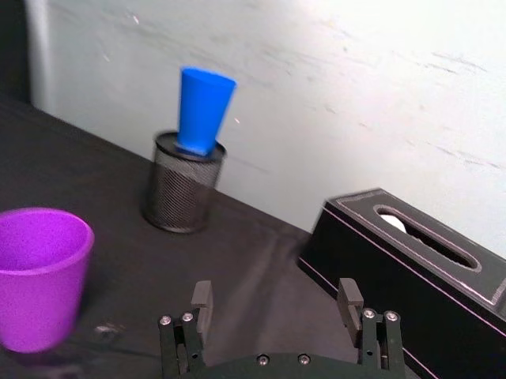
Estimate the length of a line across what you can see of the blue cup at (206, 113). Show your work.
Actual span ≈ 4.8 cm
Edges: (180, 104), (222, 119)
Apparent span = √((222 - 180)² + (119 - 104)²) = 45 px
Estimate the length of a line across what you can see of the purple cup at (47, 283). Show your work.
Actual span ≈ 9.6 cm
Edges: (47, 208), (47, 348)
Apparent span = 348 - 208 = 140 px
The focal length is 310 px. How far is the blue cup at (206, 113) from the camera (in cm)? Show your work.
Distance = focal length × actual span / apparent span = 310 × 4.8 / 45 = 33.1 cm
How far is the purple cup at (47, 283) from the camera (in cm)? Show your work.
Distance = focal length × actual span / apparent span = 310 × 9.6 / 140 = 21.3 cm
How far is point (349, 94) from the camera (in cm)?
60.9
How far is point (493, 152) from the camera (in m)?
0.55
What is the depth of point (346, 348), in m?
0.29
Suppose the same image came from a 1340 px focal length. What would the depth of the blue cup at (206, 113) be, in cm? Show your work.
Distance = focal length × actual span / apparent span = 1340 × 4.8 / 45 = 142.9 cm
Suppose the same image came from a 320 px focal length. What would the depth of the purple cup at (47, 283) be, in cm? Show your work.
Distance = focal length × actual span / apparent span = 320 × 9.6 / 140 = 21.9 cm
